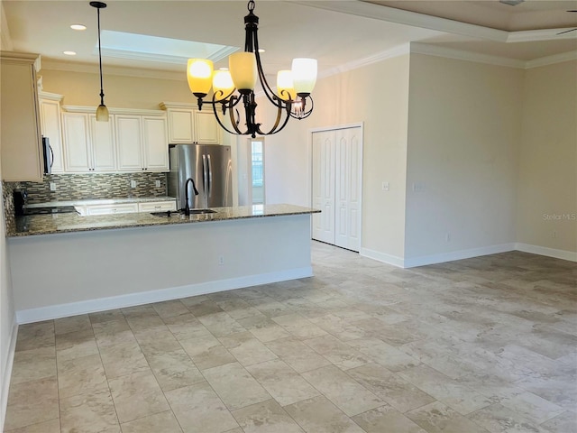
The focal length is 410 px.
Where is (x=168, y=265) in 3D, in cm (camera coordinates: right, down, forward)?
(-128, 52, 432)

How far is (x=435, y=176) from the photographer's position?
5.63 metres

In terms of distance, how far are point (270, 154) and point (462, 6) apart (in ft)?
15.0

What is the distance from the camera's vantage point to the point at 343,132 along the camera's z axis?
6.39m

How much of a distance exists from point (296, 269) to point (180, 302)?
1513 mm

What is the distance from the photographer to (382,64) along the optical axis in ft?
18.2

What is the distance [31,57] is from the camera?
330 centimetres

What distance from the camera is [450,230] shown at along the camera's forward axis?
5.88 m

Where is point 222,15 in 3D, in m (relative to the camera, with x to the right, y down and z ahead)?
(-0.65, -1.98, 4.01)

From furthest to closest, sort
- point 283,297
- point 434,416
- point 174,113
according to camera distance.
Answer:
point 174,113
point 283,297
point 434,416

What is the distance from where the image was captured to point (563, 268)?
5.49m

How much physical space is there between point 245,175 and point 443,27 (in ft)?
17.9

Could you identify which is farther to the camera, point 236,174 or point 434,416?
point 236,174

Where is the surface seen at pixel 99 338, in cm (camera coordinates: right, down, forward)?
(-157, 102, 338)

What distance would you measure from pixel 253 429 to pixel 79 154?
5.41 metres

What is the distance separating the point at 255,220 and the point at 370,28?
248cm

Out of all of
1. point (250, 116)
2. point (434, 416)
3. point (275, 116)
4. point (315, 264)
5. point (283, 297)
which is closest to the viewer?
point (434, 416)

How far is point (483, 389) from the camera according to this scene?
2611 millimetres

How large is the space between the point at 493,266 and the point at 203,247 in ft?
12.9

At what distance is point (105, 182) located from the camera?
6715mm

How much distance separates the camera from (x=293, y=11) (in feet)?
12.8

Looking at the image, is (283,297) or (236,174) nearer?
(283,297)
